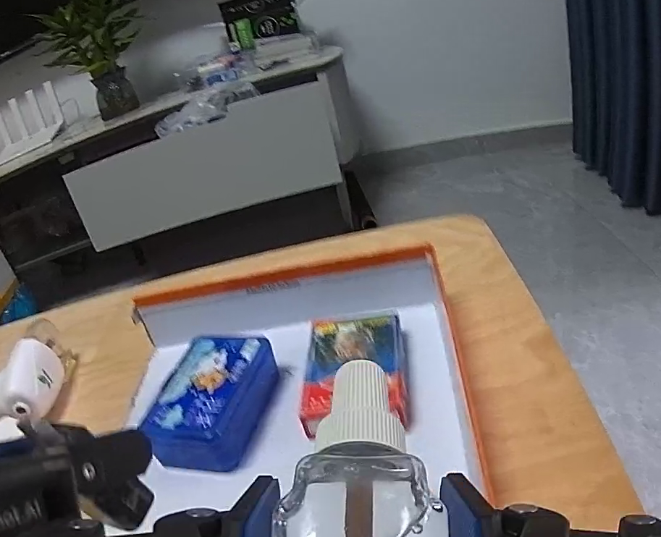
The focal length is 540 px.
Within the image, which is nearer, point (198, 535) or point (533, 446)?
point (198, 535)

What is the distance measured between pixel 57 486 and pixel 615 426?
0.771m

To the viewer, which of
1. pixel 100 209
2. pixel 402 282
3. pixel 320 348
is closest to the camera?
pixel 320 348

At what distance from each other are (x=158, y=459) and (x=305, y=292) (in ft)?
0.508

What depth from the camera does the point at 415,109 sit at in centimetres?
160.2

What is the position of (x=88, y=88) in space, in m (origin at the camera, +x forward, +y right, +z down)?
(1.432, -0.712, -0.557)

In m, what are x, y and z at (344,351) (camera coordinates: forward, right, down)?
(0.328, 0.009, 0.051)

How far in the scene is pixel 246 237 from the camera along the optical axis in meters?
1.482

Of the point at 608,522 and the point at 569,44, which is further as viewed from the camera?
the point at 569,44

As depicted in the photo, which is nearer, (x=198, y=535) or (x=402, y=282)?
(x=198, y=535)

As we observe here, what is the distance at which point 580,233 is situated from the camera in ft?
3.831

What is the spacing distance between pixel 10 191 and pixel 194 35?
25.94 inches

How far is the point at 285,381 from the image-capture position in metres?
0.345

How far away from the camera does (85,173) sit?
43.44 inches

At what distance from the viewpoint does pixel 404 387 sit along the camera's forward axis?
298 mm

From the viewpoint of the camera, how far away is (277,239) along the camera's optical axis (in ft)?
4.662

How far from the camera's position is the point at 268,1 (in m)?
1.312

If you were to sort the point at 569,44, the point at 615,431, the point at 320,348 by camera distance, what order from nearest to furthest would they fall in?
the point at 320,348 < the point at 615,431 < the point at 569,44

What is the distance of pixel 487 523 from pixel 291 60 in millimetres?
1285

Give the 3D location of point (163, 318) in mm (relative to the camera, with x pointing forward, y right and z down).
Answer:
(402, -128, 35)

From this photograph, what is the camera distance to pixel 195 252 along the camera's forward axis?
4.840ft

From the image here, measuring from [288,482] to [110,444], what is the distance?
5.14 inches

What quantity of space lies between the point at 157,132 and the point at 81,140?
0.695ft
